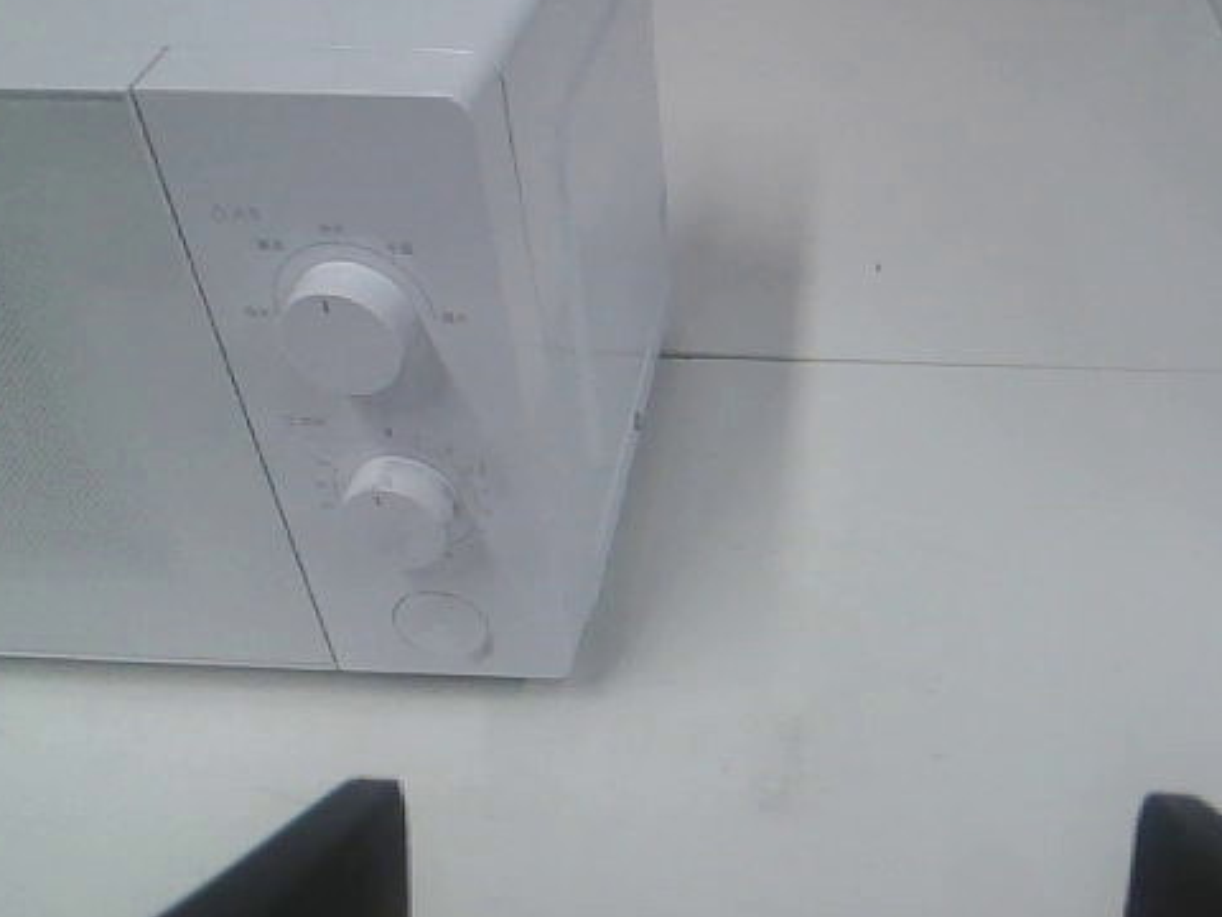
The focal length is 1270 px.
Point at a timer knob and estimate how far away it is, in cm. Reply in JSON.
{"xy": [352, 324], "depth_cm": 37.1}
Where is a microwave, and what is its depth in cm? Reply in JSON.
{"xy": [316, 240], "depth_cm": 37.1}
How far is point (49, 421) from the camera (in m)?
0.425
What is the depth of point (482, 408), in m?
0.410
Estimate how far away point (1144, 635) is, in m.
0.533
